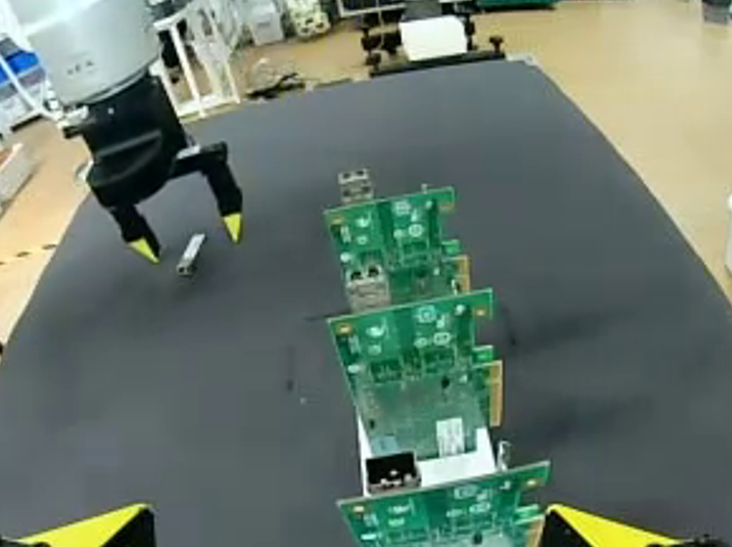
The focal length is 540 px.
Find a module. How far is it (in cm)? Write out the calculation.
Location: (427, 389)
Endpoints: (352, 394), (501, 366)
Apparent size = √((501 − 352)² + (394 − 366)²) = 152 px
True size ≈ 6.7 cm
Depth = focal length × true size / apparent size = 540 × 6.7 / 152 = 23.8 cm
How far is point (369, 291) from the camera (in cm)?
29.1
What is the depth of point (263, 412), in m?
0.36
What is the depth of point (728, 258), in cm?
130.7
